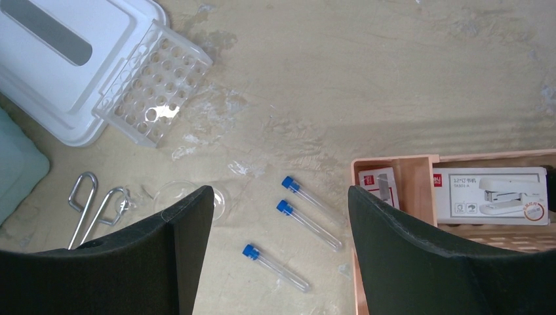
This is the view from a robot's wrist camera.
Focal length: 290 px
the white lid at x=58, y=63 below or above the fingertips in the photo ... above
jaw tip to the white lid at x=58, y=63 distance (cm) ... 39.1
